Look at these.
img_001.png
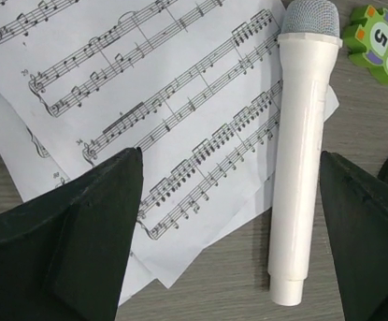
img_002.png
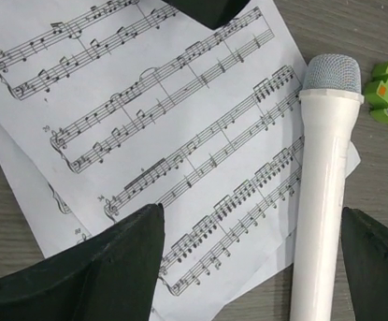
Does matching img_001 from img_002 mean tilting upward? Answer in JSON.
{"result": "no"}

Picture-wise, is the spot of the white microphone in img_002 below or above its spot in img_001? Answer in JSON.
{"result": "below"}

